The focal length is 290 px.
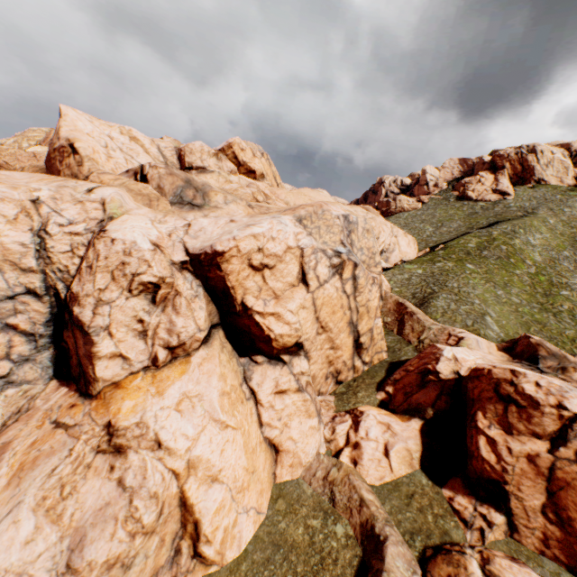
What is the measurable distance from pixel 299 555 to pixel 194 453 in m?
6.99

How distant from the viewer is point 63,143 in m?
27.0

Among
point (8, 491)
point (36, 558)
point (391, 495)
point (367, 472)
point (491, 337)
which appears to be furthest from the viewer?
point (491, 337)

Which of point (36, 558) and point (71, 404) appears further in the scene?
point (71, 404)

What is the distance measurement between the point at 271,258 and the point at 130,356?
10.7 meters

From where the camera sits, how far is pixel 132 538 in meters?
12.0

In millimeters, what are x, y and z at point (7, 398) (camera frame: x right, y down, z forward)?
(-17841, 6959, 18328)

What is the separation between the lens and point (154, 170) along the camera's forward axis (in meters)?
26.8

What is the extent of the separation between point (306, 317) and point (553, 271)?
43.3 m

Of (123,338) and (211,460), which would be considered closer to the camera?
(211,460)

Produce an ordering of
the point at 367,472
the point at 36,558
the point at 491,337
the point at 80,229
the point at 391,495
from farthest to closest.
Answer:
the point at 491,337
the point at 80,229
the point at 367,472
the point at 391,495
the point at 36,558

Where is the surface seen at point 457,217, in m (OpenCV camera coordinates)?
(41.27, -17.28, 70.44)

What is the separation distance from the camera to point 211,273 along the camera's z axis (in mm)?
19062

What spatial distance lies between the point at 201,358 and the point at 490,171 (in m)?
93.0

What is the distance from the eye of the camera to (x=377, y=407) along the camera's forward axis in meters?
23.0

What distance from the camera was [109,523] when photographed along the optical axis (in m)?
11.9

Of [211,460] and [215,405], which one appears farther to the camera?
[215,405]

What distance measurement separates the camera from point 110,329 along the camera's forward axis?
17156mm

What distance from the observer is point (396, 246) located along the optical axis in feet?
156

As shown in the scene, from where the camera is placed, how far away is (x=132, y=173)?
27.9 m

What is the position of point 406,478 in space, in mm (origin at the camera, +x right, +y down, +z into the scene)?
(7188, 11594, 17625)

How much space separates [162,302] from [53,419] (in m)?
8.50

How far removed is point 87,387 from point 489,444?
2347 cm
